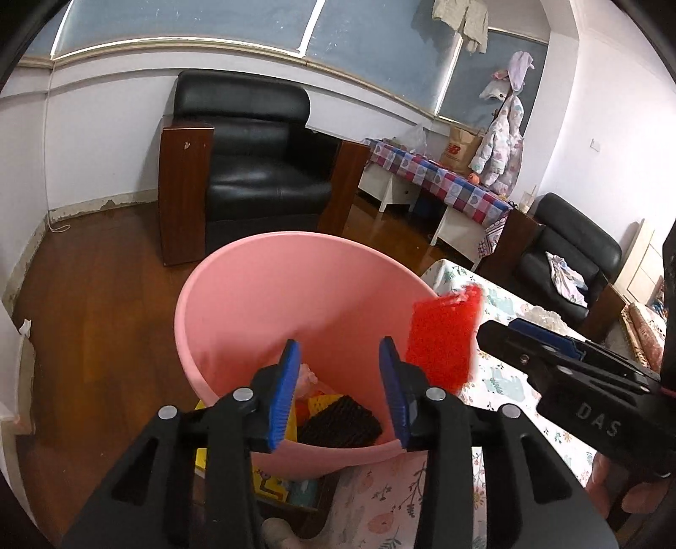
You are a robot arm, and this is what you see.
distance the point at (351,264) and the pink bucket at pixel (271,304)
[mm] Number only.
98

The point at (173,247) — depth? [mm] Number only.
835

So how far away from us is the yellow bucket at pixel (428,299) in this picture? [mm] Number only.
Yellow bucket not found

